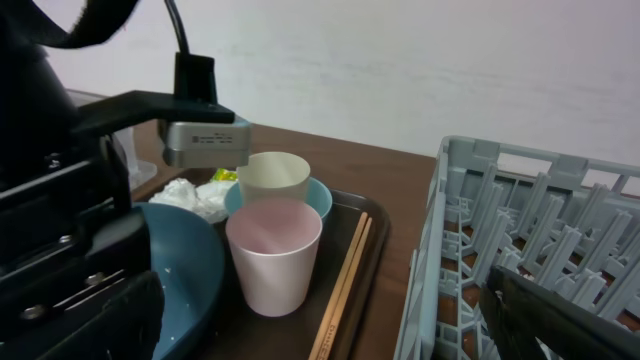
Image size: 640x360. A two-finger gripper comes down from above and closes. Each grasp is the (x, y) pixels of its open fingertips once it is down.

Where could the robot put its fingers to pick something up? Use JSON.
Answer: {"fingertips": [[218, 252], [328, 249]]}

